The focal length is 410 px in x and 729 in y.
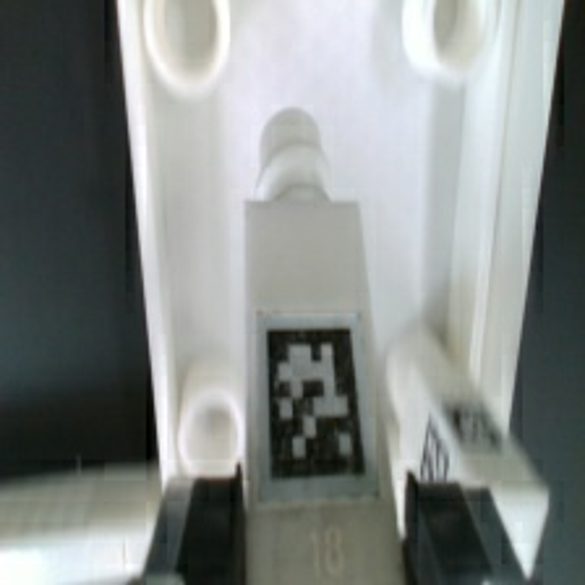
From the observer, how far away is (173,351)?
0.219 metres

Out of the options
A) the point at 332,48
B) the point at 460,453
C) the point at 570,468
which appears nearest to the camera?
the point at 460,453

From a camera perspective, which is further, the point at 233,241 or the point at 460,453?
the point at 233,241

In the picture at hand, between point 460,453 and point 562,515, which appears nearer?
point 460,453

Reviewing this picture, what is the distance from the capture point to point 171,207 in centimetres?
20.3

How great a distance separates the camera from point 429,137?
0.701 feet

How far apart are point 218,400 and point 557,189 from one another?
19.9 cm

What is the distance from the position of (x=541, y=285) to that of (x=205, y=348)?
0.197 meters

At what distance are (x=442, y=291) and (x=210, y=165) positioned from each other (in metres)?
0.133

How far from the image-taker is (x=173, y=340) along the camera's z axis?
21.8cm

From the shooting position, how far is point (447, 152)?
21.7 cm

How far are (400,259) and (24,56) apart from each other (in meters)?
0.188

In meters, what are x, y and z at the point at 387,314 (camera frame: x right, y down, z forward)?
(0.051, 0.008, 0.232)

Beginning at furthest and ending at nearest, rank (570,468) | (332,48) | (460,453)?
(570,468) > (332,48) > (460,453)

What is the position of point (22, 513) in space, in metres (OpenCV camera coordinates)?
(-0.142, 0.065, 0.213)

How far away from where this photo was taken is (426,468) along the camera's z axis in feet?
0.643

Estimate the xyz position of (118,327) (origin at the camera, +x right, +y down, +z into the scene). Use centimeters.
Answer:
(-9.1, 1.2, 21.2)

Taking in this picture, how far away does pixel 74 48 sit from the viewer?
183 millimetres

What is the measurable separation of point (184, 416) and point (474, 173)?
6.31 inches

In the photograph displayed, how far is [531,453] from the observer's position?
0.273 meters

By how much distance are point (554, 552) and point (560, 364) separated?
9.0 cm

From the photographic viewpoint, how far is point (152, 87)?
19.0 centimetres

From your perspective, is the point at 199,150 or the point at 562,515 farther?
the point at 562,515
